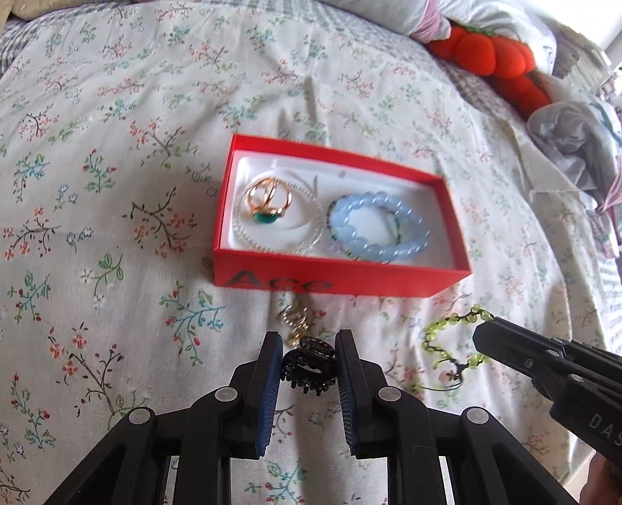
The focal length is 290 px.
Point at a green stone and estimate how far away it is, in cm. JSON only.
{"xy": [262, 218], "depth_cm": 17.9}
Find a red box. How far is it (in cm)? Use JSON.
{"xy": [247, 269], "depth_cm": 16.6}
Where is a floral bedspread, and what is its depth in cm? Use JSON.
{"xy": [121, 109], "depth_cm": 21.7}
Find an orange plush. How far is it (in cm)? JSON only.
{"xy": [504, 60], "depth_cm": 51.1}
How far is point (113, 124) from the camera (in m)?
0.21
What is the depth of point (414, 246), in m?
0.20
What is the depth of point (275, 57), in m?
0.33
